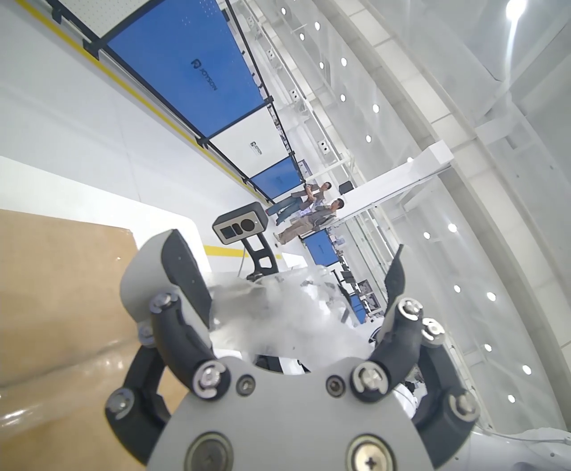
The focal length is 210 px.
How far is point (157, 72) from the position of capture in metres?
1.865

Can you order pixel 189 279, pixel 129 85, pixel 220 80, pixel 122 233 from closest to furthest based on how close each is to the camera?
pixel 189 279 < pixel 122 233 < pixel 129 85 < pixel 220 80

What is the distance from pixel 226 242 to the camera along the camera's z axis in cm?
28.7

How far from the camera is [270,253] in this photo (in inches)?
12.27

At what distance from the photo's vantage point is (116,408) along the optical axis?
0.061m

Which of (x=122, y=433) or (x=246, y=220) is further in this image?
(x=246, y=220)

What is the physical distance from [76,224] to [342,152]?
650.4 cm

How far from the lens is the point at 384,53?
13.418 ft

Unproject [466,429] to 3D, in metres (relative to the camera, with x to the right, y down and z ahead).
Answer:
(0.050, 0.056, 0.055)

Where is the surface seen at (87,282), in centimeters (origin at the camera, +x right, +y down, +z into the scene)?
(-16.8, 3.9, 16.6)

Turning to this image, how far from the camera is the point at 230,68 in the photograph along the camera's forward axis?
6.907ft

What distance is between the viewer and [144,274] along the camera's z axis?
0.260ft

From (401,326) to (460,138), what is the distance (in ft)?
16.790

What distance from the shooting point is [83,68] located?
1.335m

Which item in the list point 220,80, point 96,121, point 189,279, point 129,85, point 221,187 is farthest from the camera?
point 221,187

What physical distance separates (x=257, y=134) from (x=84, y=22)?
2.033 metres

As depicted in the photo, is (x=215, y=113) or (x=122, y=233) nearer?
(x=122, y=233)

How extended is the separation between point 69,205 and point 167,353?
42.7 centimetres

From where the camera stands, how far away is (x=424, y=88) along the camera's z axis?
3912 millimetres

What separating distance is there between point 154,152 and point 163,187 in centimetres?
35.2

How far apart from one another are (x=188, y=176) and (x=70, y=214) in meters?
2.036

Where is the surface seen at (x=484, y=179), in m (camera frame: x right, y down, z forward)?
(3.485, -1.014, 3.674)
